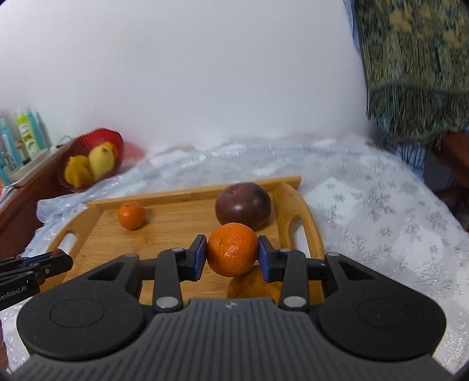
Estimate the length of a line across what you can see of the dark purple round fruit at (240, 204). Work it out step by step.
True size ≈ 6.5 cm
Edges: (216, 200), (271, 209)
Apparent size = sqrt((271 - 216)^2 + (209 - 200)^2) = 56 px
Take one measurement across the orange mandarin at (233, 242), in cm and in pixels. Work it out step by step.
True size ≈ 3.5 cm
Edges: (233, 222), (233, 277)
Apparent size = 277 - 222 = 55 px
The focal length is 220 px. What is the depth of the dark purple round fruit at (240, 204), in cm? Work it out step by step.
Distance = focal length * true size / apparent size = 220 * 6.5 / 56 = 25.5 cm
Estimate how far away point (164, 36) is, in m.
0.46
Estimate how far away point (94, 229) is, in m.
0.31
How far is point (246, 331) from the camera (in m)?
0.05
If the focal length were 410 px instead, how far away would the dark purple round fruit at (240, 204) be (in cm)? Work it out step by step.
Distance = focal length * true size / apparent size = 410 * 6.5 / 56 = 47.6 cm
